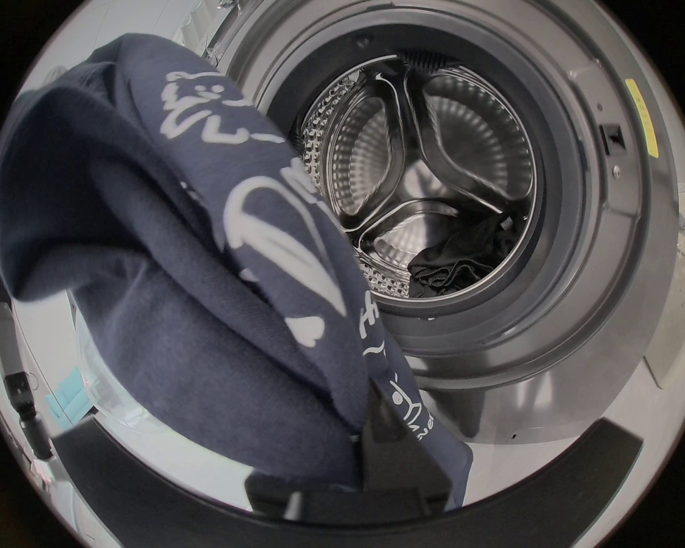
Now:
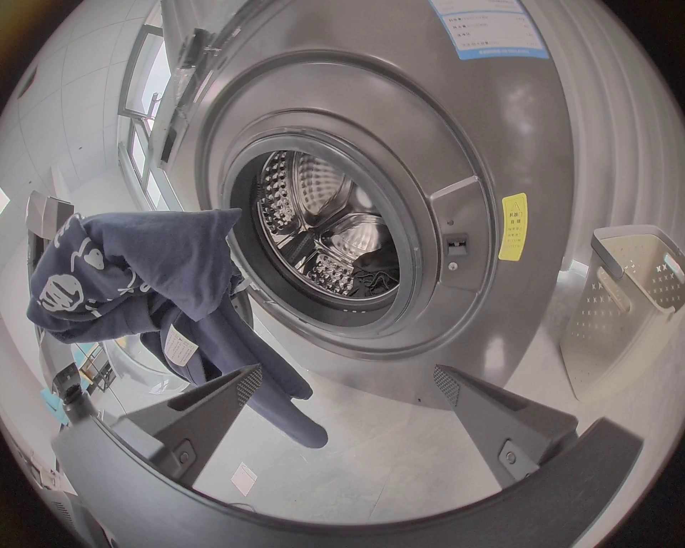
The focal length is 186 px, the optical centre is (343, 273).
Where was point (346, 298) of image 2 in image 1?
[420, 301]
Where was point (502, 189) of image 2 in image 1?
moved
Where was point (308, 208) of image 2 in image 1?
[343, 207]
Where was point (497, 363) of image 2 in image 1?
out of view
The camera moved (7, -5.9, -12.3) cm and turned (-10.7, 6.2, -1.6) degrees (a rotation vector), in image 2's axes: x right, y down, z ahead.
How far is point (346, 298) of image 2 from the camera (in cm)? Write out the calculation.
Same point in image 1: (420, 301)
Lens distortion: small
With the camera's turn undone = (420, 301) rotated by (10.7, -6.2, 1.6) degrees = (396, 267)
Parallax in x = 396 - 346 = 50 px
Pixels from centre = 396 - 343 = 53 px
Depth = (focal length * move right - pixels from centre * move ahead) / parallax = (186 * 7 - 53 * (-12.3)) / 50 = (1302 - (-651.9)) / 50 = 1953.9 / 50 = 39.1 cm
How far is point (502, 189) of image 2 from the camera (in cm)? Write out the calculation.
Same point in image 1: it moved, so can't triangulate
Estimated depth: about 9.8 cm
